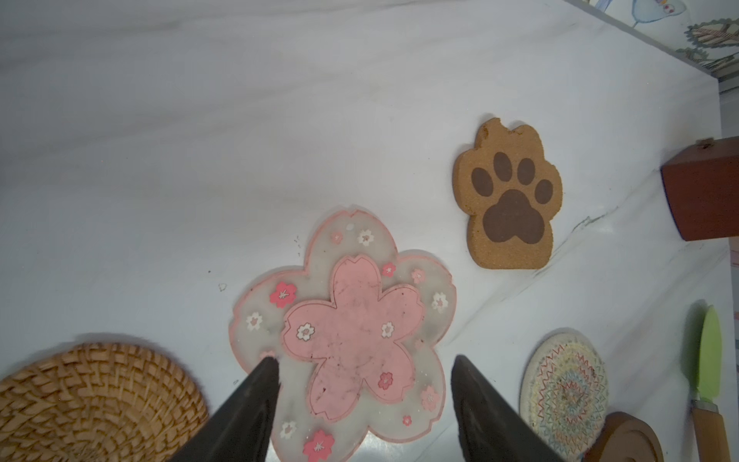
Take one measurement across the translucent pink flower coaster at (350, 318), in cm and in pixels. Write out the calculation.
Actual size ≈ 14.4 cm
Edge pixels: (311, 241), (396, 442)
Size in pixels = √((396 - 311)² + (442 - 241)²) = 218 px
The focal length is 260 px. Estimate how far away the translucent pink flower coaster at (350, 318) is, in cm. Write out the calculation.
Distance = focal length × actual size / size in pixels = 260 × 14.4 / 218 = 17.2 cm
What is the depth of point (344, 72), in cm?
18.6
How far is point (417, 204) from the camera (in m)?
0.198
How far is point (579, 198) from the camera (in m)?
0.259
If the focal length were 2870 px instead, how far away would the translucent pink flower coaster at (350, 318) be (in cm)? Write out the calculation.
Distance = focal length × actual size / size in pixels = 2870 × 14.4 / 218 = 189.6 cm
